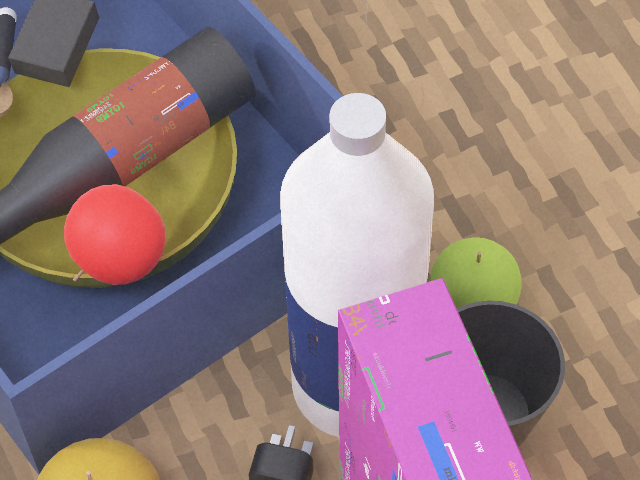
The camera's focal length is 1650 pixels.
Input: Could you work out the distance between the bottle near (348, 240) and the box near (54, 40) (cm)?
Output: roughly 37.2 centimeters
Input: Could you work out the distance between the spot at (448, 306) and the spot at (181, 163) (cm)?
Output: roughly 42.4 centimeters
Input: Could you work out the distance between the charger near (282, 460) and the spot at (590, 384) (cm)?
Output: roughly 22.5 centimeters
